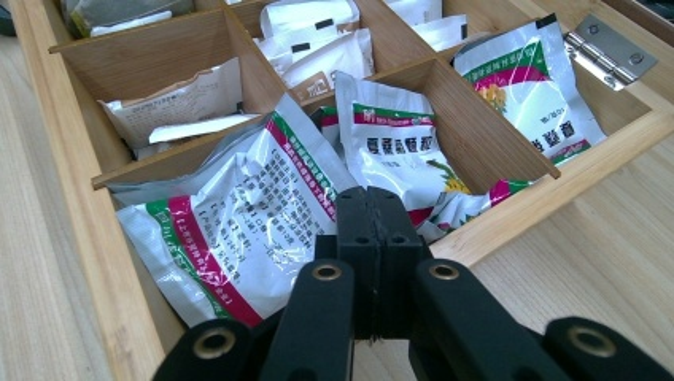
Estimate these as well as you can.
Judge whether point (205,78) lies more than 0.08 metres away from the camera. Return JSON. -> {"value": true}
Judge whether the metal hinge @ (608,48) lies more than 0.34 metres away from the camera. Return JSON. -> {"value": false}
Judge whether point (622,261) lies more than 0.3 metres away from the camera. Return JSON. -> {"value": false}
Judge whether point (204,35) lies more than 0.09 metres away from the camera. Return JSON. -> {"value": true}
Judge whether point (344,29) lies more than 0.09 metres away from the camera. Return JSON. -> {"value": true}
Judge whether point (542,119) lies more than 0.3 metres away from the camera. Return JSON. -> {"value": false}
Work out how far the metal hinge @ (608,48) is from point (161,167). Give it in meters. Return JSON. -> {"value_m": 0.204}
